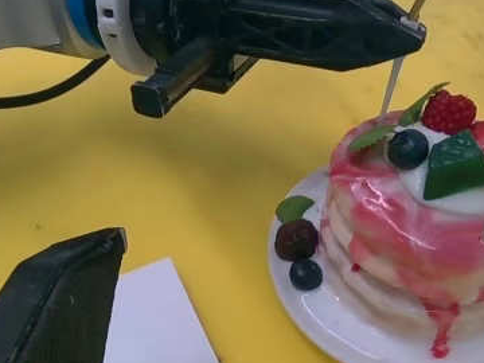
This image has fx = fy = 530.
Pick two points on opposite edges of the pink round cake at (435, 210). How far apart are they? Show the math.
Physical span ≈ 8.8 cm
Endpoints: (397, 326), (471, 104)
Span in the image = √((471 − 397)² + (326 − 104)²) = 234 px
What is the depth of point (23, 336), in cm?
6.3
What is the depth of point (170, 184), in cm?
27.6
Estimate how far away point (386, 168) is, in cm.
19.0
